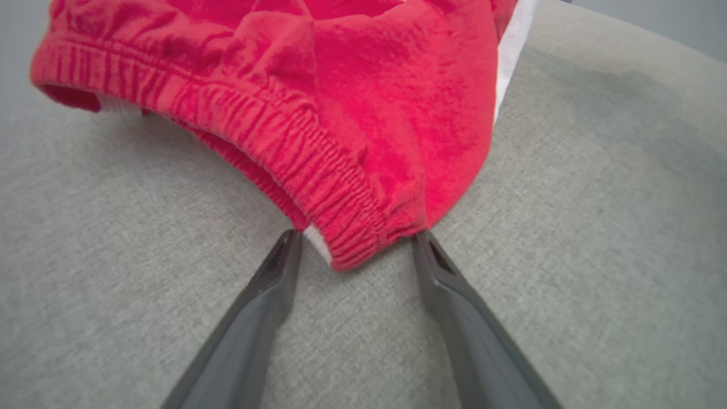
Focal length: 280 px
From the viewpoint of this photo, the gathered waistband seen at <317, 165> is 83 mm away.
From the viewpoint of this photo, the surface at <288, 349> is 85 mm away.
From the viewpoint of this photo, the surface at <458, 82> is 120 mm away.
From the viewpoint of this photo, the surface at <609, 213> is 123 mm away.
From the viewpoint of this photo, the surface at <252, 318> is 69 mm away.
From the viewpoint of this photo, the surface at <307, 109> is 84 mm away.
